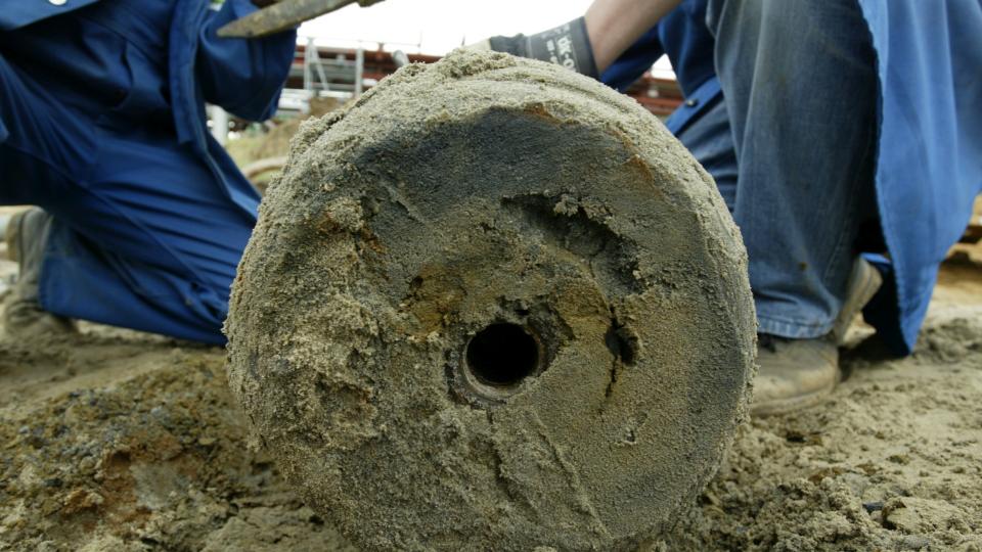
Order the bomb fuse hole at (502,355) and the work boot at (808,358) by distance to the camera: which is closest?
The bomb fuse hole is closest.
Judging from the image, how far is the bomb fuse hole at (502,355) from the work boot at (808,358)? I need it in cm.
Best guess: 53.0 centimeters.
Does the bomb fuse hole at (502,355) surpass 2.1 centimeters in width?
Yes.
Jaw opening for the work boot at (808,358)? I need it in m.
Just about 0.103 meters.
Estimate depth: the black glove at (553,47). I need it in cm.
Somewhere near 123.0 centimeters.
